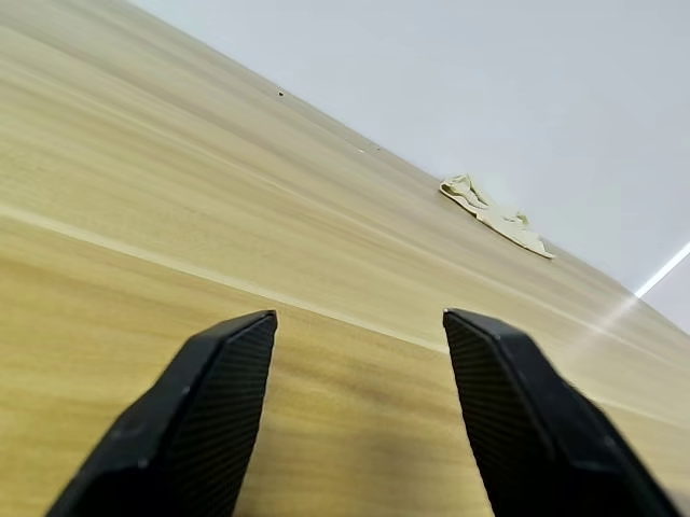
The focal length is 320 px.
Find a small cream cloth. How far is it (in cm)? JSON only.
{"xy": [511, 223], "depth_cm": 58.2}
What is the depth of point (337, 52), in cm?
50.1
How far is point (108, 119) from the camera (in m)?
0.20
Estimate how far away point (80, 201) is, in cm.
14.0
